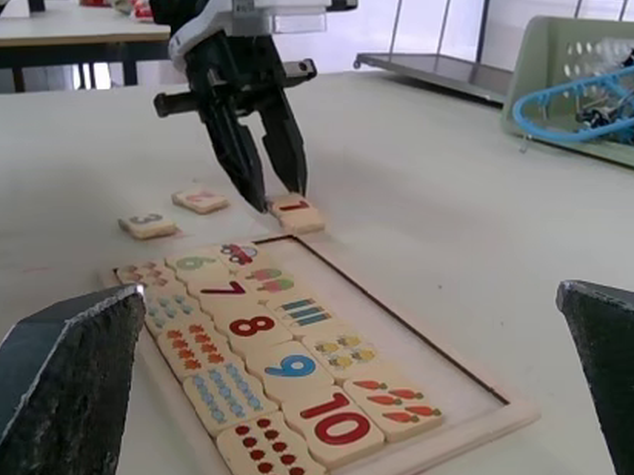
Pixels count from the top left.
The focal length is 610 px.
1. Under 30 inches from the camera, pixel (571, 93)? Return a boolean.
True
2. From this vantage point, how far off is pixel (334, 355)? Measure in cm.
26.3 centimetres.
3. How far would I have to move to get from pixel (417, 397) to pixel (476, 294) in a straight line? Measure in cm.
10.2 centimetres.
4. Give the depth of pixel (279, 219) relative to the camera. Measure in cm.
39.5 centimetres.
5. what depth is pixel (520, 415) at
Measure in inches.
9.4 inches.
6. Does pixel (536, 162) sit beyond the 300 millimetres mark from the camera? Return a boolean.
True
